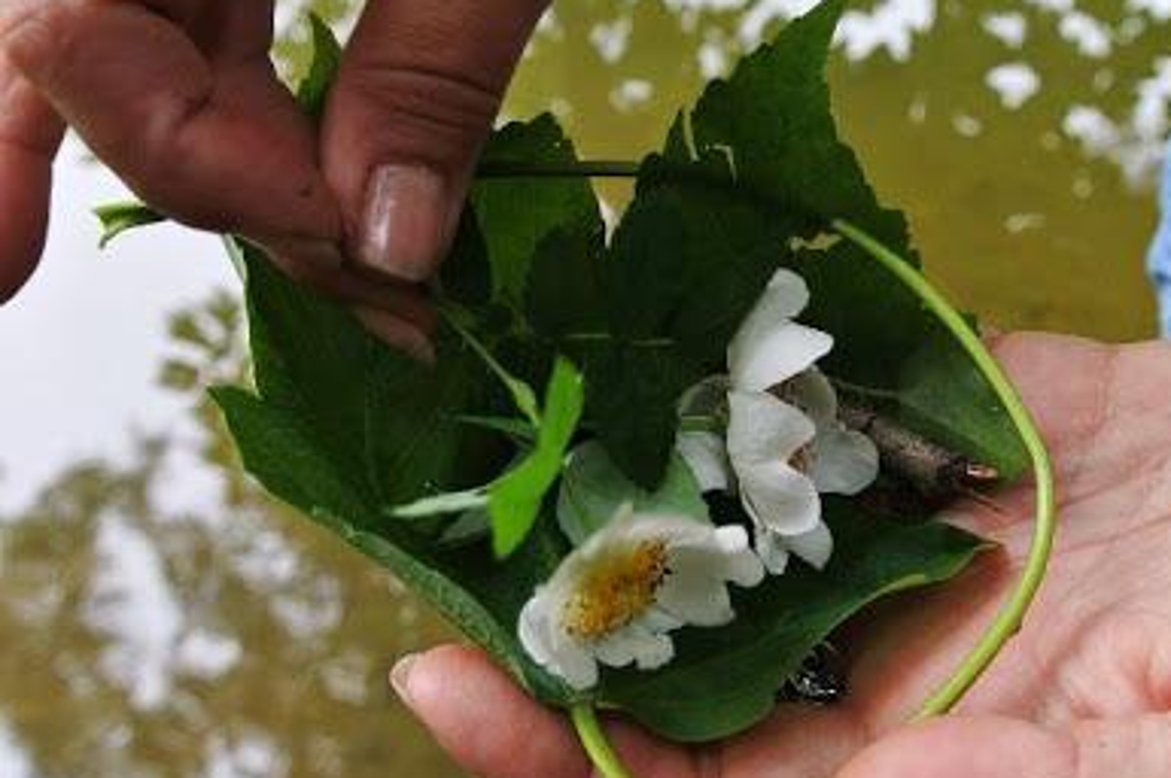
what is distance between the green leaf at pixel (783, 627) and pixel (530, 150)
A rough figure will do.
8 cm
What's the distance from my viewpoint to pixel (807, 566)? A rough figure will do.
42 cm
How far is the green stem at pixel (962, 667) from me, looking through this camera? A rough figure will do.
40 cm
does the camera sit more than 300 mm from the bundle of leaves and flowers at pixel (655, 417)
yes
